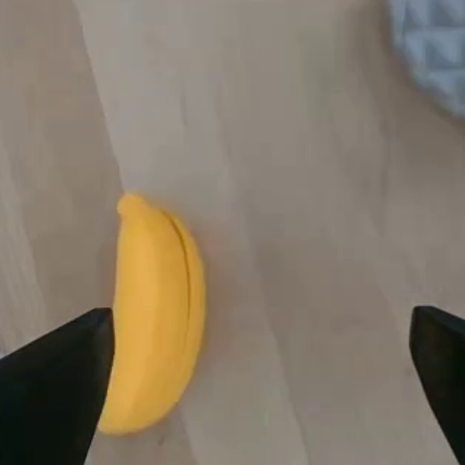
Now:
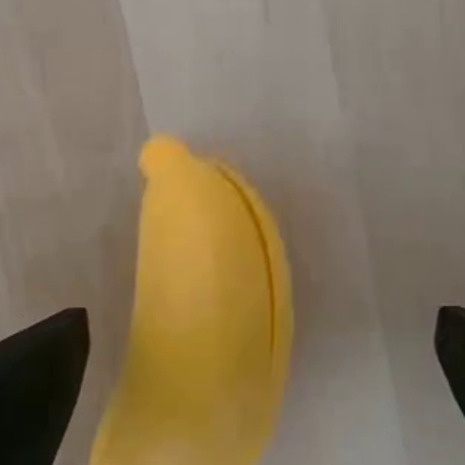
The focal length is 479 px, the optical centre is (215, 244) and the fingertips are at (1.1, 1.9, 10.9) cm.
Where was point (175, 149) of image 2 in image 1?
[138, 200]
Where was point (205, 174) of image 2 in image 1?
[156, 217]
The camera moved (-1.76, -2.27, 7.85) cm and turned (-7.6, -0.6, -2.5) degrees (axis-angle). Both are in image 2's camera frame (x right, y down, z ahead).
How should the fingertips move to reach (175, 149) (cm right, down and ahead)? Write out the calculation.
Same point in image 1: (138, 200)
Lens distortion: small
With the camera's turn undone = (138, 200) rotated by (7.6, 0.6, 2.5) degrees = (145, 132)
Parallax in x = 145 - 175 = -30 px
Pixels from centre = 145 - 215 = -70 px
Depth = (focal length * move right - pixels from centre * move ahead) / parallax = (479 * (-1.76) - (-70) * 7.85) / (-30) = (-843.04 - (-549.5)) / (-30) = -293.54 / (-30) = 9.8 cm
Right of the camera = (x - centre x) * depth / focal length = (175 - 215) * 9.8 / 479 = -0.8 cm
Down from the camera = (y - centre y) * depth / focal length = (149 - 244) * 9.8 / 479 = -1.9 cm
From the fingertips = (right, down, depth) - fingertips = (-0.8, -1.9, 9.8) - (1.1, 1.9, 10.9) = (-1.9, -3.8, -1.1) cm
Between the fingers? no
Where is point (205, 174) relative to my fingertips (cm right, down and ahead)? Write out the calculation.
Same point in image 1: (156, 217)
Lens distortion: small
With the camera's turn undone = (156, 217) rotated by (7.6, 0.6, 2.5) degrees = (163, 150)
Parallax in x = 163 - 205 = -42 px
Pixels from centre = 163 - 215 = -52 px
Depth = (focal length * move right - pixels from centre * move ahead) / parallax = (479 * (-1.76) - (-52) * 7.85) / (-42) = (-843.04 - (-408.2)) / (-42) = -434.84 / (-42) = 10.4 cm
Right of the camera = (x - centre x) * depth / focal length = (205 - 215) * 10.4 / 479 = -0.2 cm
Down from the camera = (y - centre y) * depth / focal length = (174 - 244) * 10.4 / 479 = -1.5 cm
From the fingertips = (right, down, depth) - fingertips = (-0.2, -1.5, 10.4) - (1.1, 1.9, 10.9) = (-1.3, -3.4, -0.5) cm
Between the fingers? no
